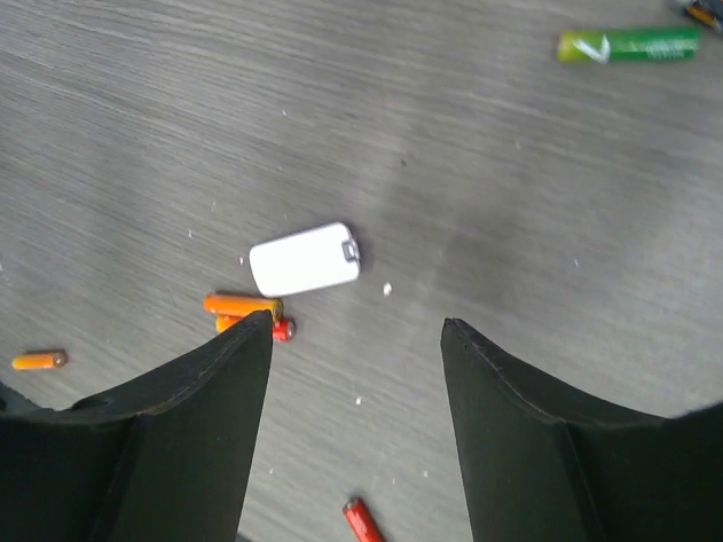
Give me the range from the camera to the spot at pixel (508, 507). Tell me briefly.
Maybe 84mm.
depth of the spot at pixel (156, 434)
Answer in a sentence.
The spot at pixel (156, 434) sits about 68mm away.
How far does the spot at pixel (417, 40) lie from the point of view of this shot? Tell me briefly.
Roughly 183mm.
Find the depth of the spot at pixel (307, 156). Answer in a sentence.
That's 210mm.
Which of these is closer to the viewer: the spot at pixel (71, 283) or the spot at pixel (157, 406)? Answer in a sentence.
The spot at pixel (157, 406) is nearer.
